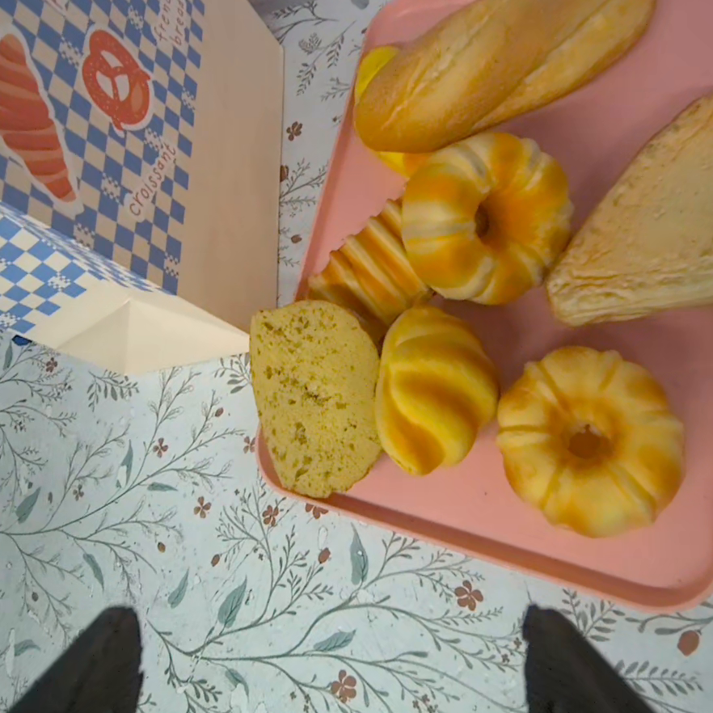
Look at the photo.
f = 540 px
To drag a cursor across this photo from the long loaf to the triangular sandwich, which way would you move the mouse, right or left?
Right

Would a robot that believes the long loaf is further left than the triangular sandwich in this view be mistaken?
No

